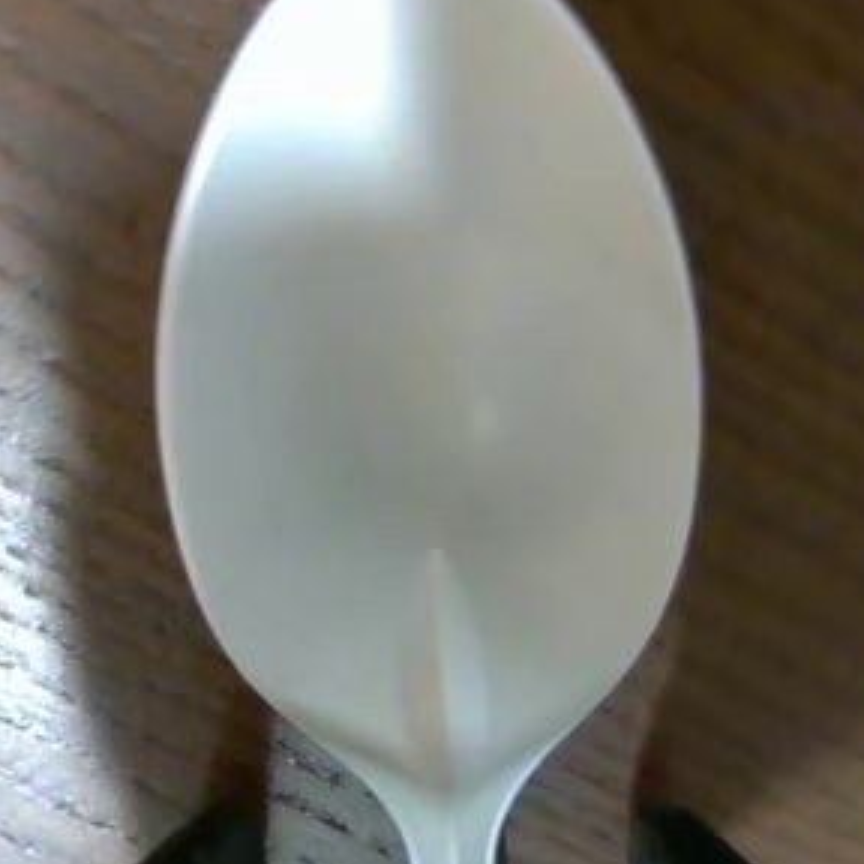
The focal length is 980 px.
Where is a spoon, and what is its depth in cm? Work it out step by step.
Position in the image: (430, 337)
Endpoints: (172, 513), (688, 513)
Span in the image = 688 - 172 = 516 px
Actual span ≈ 3.8 cm
Distance = focal length · actual span / span in the image = 980 · 3.8 / 516 = 7.2 cm
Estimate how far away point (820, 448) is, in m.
0.080
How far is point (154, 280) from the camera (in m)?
0.072
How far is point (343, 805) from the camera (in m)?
0.093
